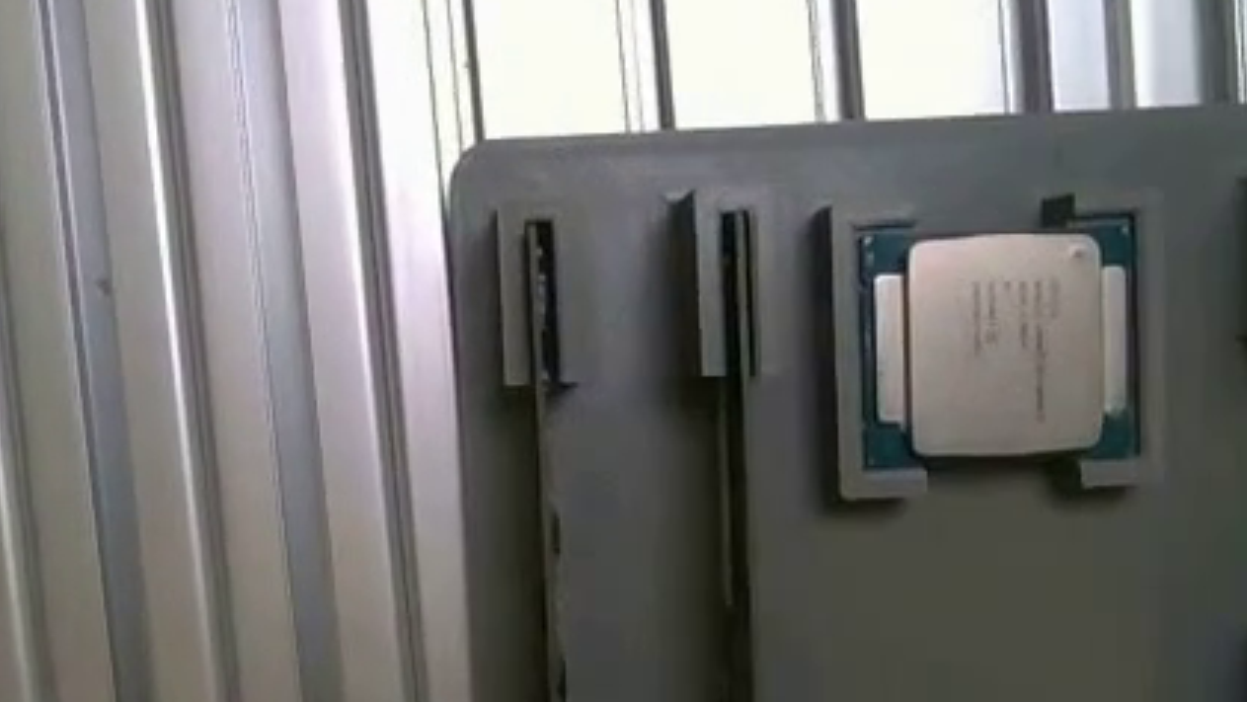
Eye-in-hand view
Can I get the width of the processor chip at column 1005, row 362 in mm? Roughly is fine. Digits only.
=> 38
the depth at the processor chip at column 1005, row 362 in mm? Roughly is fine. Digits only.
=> 223
